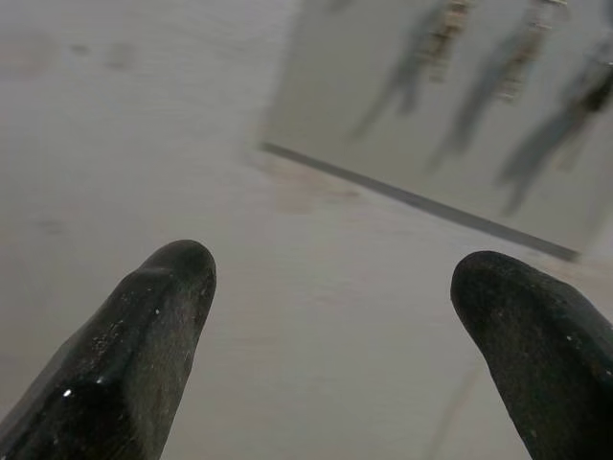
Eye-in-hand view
- For the log: distance between the spot at pixel column 342, row 124 and the spot at pixel column 249, row 234? (in mm)
- 140 millimetres
- When you look at this picture and think about how far things are from the camera, which would you say is nearer, the spot at pixel column 434, row 437 or the spot at pixel column 257, row 178?
- the spot at pixel column 257, row 178
- How distant is the spot at pixel column 257, row 178 from the spot at pixel column 520, row 268? (in mm)
- 305 millimetres
- Give me the depth of the spot at pixel column 520, row 268. (in mm)
- 84 millimetres
- Next, the distance between the spot at pixel column 213, row 200 and the spot at pixel column 318, row 146. (in mm)
- 118 millimetres
- how far away is the spot at pixel column 318, row 146 from the camera in this shot
(in mm)
- 347 millimetres
- Camera-to-spot at pixel column 249, row 234 range? (in mm)
- 388 millimetres
